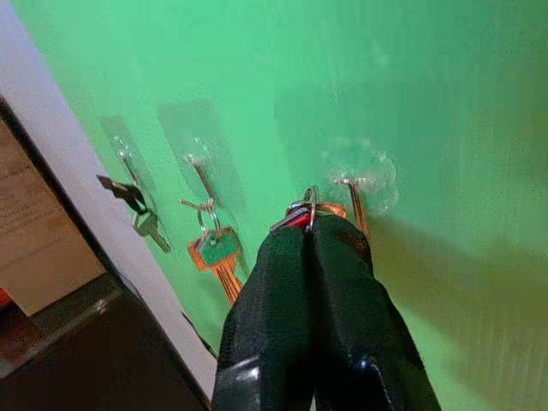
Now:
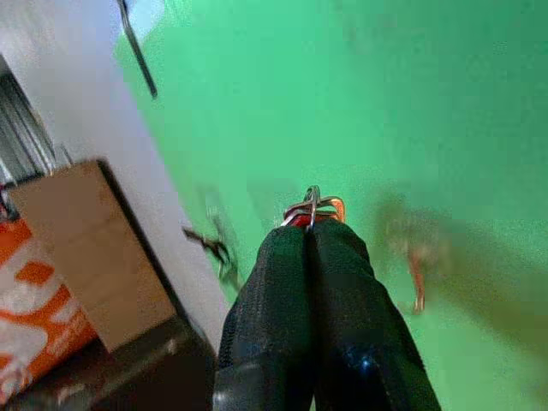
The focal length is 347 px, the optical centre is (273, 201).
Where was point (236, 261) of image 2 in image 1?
[155, 208]
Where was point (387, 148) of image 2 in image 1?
[325, 31]
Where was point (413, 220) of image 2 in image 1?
[356, 136]
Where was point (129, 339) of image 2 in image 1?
[52, 301]
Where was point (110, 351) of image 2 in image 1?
[29, 316]
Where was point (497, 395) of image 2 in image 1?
[438, 339]
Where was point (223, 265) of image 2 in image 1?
[140, 213]
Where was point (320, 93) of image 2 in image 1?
out of view
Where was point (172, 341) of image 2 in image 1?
[101, 299]
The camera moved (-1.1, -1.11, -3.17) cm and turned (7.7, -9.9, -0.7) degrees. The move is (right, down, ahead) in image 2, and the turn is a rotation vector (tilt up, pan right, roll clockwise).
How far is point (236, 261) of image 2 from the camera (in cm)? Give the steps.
In image 1: (155, 208)
Lens distortion: small
Corrected for the turn = (155, 208) rotated by (-7.7, 9.9, 0.7) degrees = (218, 253)
Parallax in x = 218 - 236 = -18 px
Pixels from centre = 218 - 273 = -55 px
Depth = (focal length * move right - pixels from centre * move ahead) / parallax = (347 * (-1.1) - (-55) * (-3.17)) / (-18) = (-381.7 - 174.35) / (-18) = -556.05 / (-18) = 30.9 cm
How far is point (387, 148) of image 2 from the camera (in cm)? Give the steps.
In image 1: (325, 31)
Lens distortion: small
Corrected for the turn = (325, 31) rotated by (-7.7, 9.9, 0.7) degrees = (386, 81)
Parallax in y = 81 - 148 = -67 px
Pixels from centre = 81 - 201 = -120 px
Depth = (focal length * move down - pixels from centre * move ahead) / parallax = (347 * (-1.11) - (-120) * (-3.17)) / (-67) = (-385.17 - 380.4) / (-67) = -765.57 / (-67) = 11.4 cm
